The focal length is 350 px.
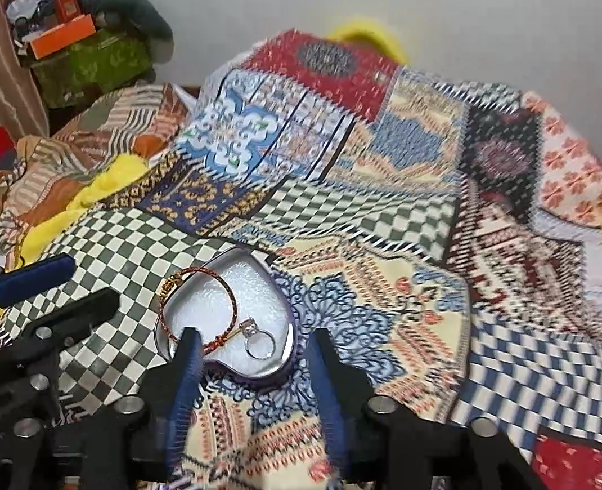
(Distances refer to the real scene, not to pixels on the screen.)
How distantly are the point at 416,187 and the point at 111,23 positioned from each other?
1.465m

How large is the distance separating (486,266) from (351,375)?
0.288m

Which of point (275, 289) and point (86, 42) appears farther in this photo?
point (86, 42)

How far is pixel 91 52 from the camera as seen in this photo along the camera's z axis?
3.649ft

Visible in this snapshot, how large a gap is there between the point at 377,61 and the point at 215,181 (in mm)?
405

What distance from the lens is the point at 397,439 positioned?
6.6cm

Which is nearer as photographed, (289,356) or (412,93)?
(289,356)

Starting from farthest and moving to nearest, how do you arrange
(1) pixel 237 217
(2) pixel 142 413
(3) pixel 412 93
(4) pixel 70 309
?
(3) pixel 412 93
(1) pixel 237 217
(4) pixel 70 309
(2) pixel 142 413

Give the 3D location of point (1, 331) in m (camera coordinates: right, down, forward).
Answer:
(-0.318, 0.093, 0.262)

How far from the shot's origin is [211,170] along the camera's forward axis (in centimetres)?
43.8

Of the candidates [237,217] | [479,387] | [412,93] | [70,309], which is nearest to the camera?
[70,309]

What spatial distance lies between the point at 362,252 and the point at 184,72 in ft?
5.310

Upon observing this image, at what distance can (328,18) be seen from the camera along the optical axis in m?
1.133

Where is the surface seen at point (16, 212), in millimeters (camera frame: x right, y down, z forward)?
(-650, -81, 602)

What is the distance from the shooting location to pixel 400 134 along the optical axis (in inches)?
20.47

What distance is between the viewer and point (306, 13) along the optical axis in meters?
1.138

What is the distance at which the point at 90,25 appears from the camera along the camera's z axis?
3.341 feet

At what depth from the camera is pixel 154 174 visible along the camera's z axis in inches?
15.46

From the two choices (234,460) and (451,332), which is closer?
(234,460)

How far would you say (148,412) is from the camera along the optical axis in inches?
2.77

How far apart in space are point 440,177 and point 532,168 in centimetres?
19.3

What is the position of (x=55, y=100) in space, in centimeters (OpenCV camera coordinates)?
(-115.8, -72.5, 127.4)

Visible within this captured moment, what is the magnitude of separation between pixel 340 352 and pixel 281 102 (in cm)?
38.6
